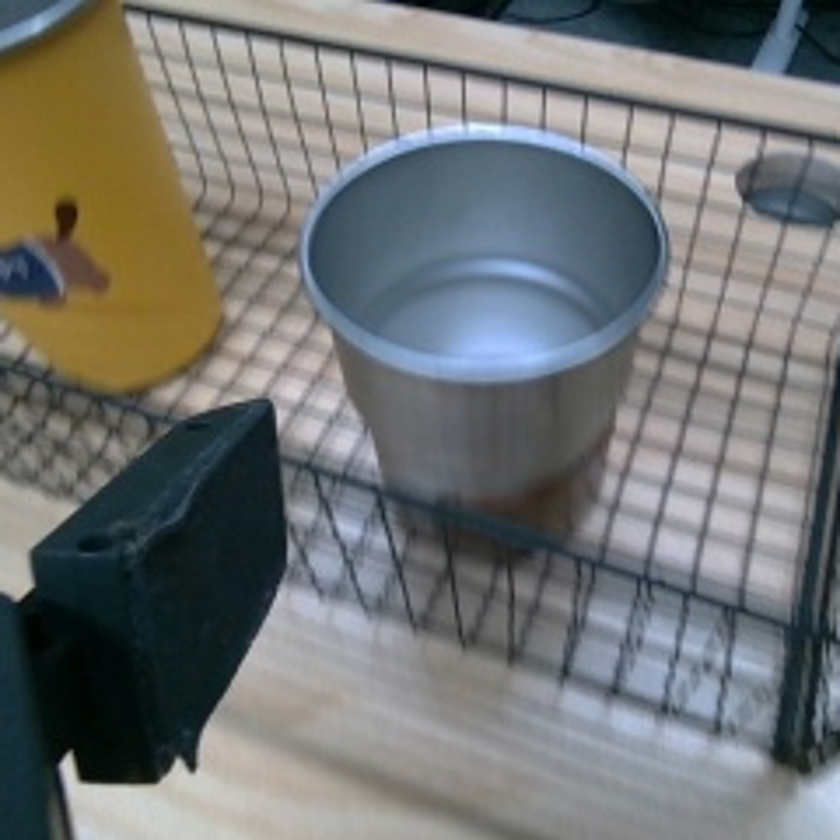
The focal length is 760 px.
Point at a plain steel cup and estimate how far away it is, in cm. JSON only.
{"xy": [484, 236], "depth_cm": 20.4}
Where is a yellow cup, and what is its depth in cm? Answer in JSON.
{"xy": [8, 148], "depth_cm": 17.2}
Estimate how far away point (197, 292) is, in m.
0.24
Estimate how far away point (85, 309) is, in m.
0.21
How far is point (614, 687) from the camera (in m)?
0.19
